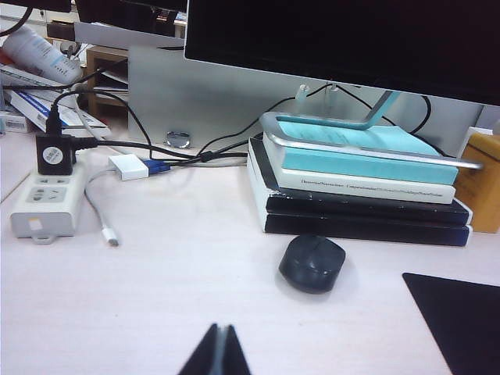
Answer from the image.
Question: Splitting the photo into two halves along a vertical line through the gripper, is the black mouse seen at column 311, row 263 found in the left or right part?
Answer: Right.

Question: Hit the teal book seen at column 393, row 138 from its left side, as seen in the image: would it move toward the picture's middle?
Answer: No.

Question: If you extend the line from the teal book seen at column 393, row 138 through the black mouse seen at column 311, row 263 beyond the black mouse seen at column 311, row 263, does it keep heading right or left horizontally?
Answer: Left.

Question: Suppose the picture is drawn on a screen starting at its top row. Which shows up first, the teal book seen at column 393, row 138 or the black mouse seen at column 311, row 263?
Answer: The teal book.

